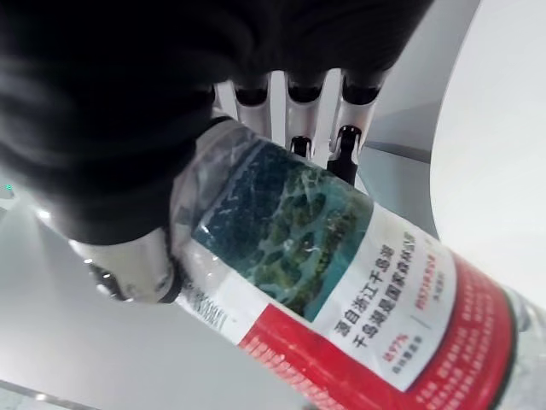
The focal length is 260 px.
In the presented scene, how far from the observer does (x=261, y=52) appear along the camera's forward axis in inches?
2.03

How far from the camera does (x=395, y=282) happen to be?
75 millimetres

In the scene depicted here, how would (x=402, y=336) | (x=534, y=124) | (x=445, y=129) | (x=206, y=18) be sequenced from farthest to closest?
(x=445, y=129)
(x=534, y=124)
(x=402, y=336)
(x=206, y=18)

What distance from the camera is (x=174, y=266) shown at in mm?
81

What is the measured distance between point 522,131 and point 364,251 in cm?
30.5

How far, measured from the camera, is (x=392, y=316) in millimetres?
71

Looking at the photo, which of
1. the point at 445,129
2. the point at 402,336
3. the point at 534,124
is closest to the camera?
the point at 402,336

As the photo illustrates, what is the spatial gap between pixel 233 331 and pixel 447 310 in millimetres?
63

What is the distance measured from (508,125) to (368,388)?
1.117 feet

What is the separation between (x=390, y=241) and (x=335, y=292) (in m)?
0.025

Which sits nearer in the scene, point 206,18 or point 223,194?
point 206,18

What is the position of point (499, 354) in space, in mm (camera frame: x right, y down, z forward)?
(66, 39, 71)

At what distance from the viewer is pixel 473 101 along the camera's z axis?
34.2cm

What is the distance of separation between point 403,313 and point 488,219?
290 millimetres

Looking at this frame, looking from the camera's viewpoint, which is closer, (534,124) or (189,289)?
(189,289)

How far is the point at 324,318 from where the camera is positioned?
0.234ft

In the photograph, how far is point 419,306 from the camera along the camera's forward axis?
0.073 m

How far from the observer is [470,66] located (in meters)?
0.362

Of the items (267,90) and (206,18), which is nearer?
(206,18)

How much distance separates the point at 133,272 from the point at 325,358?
0.188ft

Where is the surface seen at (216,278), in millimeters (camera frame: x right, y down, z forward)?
(-15, 20, 79)

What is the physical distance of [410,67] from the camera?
0.662 m

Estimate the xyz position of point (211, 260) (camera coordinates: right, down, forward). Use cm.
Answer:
(-1.6, 1.4, 7.8)
